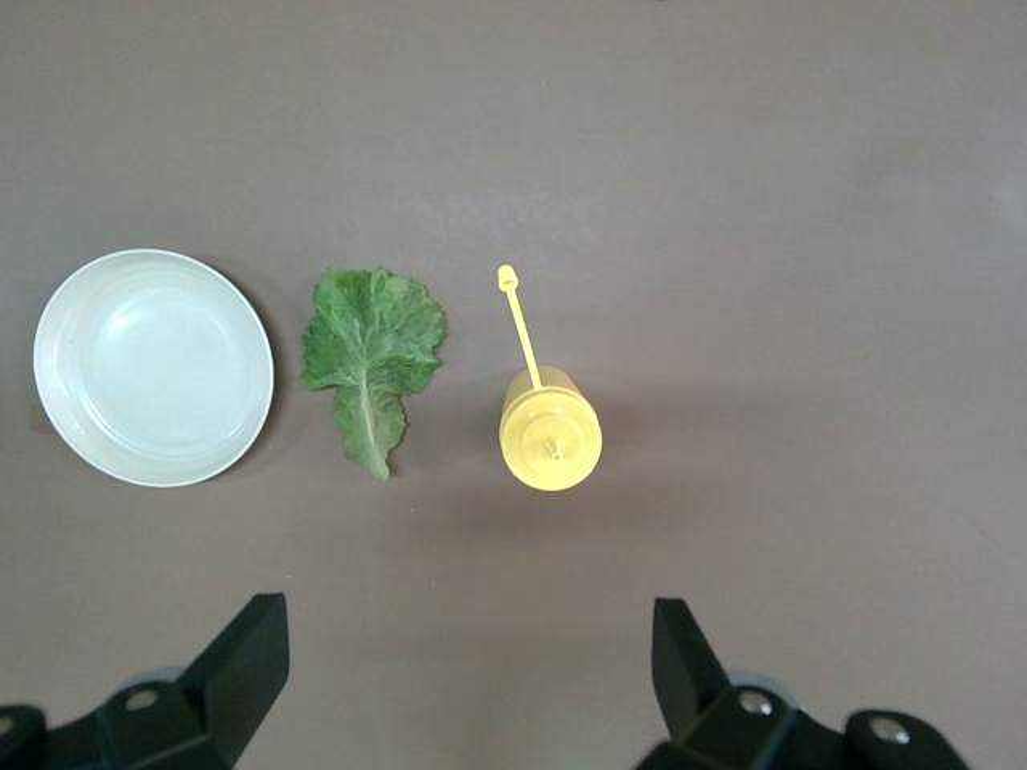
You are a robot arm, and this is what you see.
Question: Counting items across the picture from one side, which side, left or right, should you count from for the yellow squeeze bottle at pixel (551, 437) to be counted after the green lettuce leaf?
Answer: left

Question: After swapping the green lettuce leaf with the yellow squeeze bottle at pixel (551, 437), is the yellow squeeze bottle at pixel (551, 437) on the right or left side of the green lettuce leaf, as seen by the camera?
Answer: left

Question: Which image half, right or left, should the arm drop a lid in so it shares a side with the cream-white plate at pixel (154, 368)?
Answer: left

Question: Counting pixel columns from the left edge, does the cream-white plate at pixel (154, 368) come after the middle column?
Answer: no

